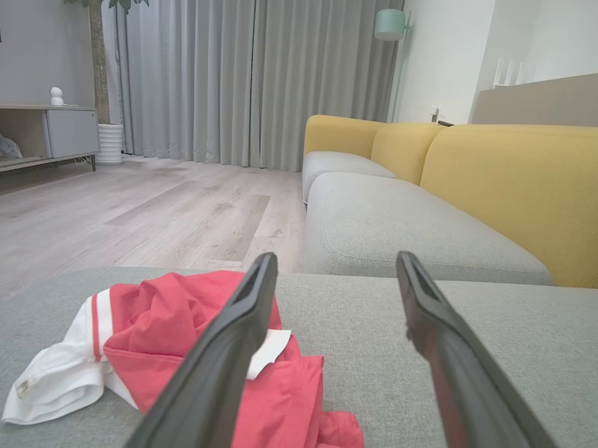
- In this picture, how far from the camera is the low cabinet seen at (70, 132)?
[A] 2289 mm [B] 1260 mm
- A
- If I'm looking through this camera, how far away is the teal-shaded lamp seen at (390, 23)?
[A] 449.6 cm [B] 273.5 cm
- B
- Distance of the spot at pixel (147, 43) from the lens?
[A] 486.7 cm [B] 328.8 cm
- B
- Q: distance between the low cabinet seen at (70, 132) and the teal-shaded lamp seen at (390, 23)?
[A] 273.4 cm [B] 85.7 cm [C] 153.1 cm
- A
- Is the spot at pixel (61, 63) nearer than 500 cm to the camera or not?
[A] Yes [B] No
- A
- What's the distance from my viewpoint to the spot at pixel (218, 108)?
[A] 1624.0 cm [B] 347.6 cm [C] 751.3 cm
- B
